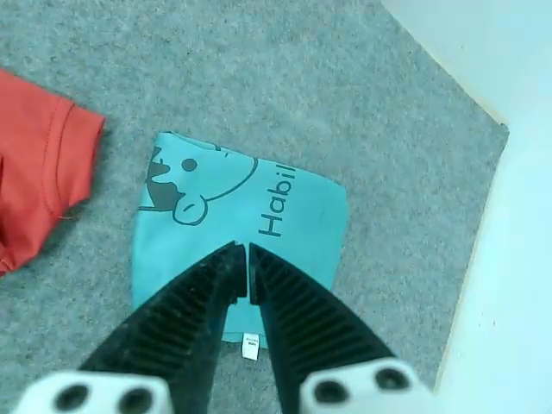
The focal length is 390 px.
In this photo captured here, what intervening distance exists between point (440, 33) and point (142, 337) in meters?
0.467

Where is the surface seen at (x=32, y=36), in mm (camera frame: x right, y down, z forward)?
(-151, -104, 247)

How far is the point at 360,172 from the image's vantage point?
0.383 meters

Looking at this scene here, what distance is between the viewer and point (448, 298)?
1.472 ft

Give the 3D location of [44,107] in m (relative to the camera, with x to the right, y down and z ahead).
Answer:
(-0.141, -0.059, 0.244)

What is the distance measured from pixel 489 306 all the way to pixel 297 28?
1.184 ft

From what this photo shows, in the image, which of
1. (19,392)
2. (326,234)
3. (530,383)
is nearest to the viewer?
(19,392)

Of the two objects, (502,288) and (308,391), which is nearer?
(308,391)

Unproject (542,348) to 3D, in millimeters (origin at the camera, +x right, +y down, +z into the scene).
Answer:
(268, 145, 388)

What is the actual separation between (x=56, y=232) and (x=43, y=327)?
61 millimetres

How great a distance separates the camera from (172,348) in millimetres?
86

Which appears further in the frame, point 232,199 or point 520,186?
point 520,186

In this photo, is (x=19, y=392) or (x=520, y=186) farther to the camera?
(x=520, y=186)

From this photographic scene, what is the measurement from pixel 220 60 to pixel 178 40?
0.115 feet

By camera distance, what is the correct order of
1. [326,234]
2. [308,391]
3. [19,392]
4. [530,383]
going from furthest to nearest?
[530,383] → [326,234] → [19,392] → [308,391]

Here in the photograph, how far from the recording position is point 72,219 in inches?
10.21

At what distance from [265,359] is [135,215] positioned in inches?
6.37

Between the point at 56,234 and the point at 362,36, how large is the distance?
319 millimetres

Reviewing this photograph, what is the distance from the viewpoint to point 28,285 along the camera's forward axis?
0.247m

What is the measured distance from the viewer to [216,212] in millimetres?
298

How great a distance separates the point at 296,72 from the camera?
0.346m

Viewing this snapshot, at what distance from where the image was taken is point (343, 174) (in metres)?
0.373

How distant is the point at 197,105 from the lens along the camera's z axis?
30.2cm
